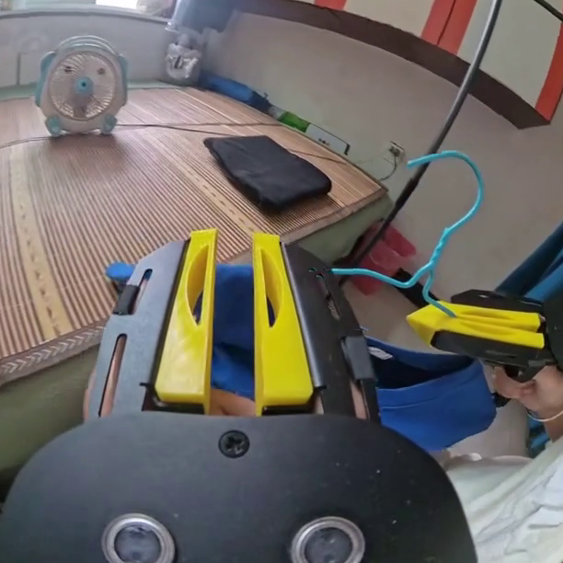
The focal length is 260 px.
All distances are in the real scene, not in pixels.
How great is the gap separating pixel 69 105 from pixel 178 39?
169.0 centimetres

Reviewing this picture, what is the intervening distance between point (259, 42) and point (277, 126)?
1.00 m

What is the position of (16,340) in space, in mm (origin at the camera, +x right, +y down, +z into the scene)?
(-431, 120, 280)

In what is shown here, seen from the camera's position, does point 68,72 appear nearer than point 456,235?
Yes

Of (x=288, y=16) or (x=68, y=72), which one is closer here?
(x=68, y=72)

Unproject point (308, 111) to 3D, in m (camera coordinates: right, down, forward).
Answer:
(0.259, -1.324, 1.784)

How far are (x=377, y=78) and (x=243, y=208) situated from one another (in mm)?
1567

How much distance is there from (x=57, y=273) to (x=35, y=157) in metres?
0.54

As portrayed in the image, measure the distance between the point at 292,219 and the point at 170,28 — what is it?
1984 mm

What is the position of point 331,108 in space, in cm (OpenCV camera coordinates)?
(42.7, -128.6, 168.5)

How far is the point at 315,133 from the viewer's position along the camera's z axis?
1838 mm

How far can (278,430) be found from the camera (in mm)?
55

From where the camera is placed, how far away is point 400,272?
6.522 ft

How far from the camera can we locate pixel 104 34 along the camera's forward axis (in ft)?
3.53

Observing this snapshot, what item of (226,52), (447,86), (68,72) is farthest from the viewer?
(226,52)

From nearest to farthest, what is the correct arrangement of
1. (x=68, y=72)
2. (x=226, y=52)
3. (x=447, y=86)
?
1. (x=68, y=72)
2. (x=447, y=86)
3. (x=226, y=52)

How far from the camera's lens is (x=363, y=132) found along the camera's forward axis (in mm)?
1658

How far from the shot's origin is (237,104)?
1695 mm

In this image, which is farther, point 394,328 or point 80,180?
point 394,328

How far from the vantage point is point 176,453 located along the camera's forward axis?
4.7 centimetres

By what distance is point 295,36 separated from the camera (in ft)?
4.87

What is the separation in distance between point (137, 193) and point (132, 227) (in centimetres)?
15.1

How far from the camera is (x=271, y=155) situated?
38.64 inches
